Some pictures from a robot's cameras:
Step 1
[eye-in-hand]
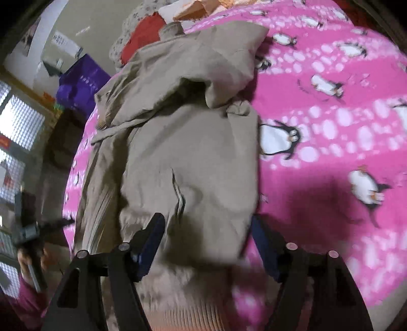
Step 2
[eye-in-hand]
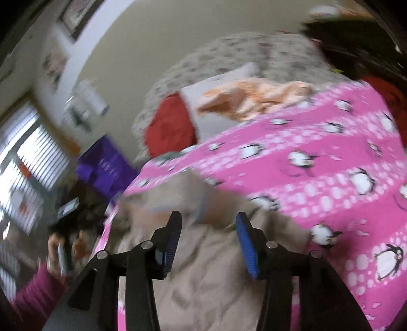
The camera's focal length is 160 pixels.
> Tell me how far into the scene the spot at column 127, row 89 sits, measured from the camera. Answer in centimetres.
108.4 centimetres
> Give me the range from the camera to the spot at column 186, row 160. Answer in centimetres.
48.0 centimetres
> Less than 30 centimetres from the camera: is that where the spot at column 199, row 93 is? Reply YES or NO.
NO
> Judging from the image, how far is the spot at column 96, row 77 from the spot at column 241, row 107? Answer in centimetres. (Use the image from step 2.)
145.6 centimetres
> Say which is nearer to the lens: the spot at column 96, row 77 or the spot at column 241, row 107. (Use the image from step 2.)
the spot at column 241, row 107
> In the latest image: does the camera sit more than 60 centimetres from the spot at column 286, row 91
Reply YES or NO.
NO
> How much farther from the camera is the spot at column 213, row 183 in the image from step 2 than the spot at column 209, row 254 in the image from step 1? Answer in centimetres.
20.7 centimetres
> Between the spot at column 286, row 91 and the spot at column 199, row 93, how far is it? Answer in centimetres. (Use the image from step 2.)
39.3 centimetres
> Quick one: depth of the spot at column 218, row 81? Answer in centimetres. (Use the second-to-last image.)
14.1 centimetres
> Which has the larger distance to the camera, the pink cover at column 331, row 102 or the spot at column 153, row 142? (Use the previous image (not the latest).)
the spot at column 153, row 142
